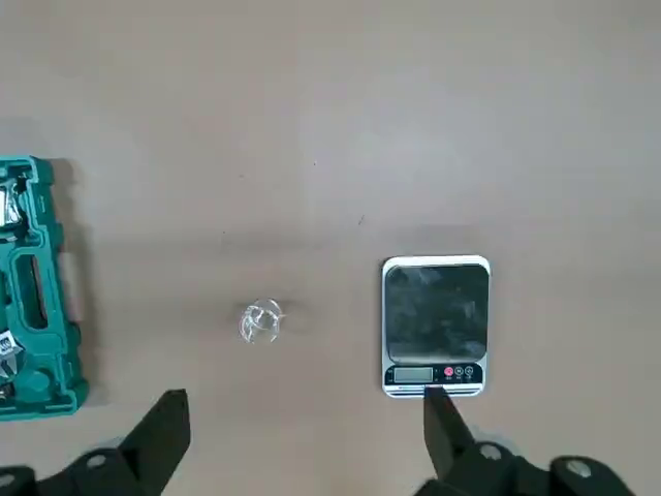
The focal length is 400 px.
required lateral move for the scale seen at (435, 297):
Right.
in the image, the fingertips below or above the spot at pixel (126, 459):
Above.
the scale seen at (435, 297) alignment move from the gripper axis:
Right by 14.4cm and down by 5.1cm.
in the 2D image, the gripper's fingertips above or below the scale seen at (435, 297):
Below.
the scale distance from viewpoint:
53.0cm.
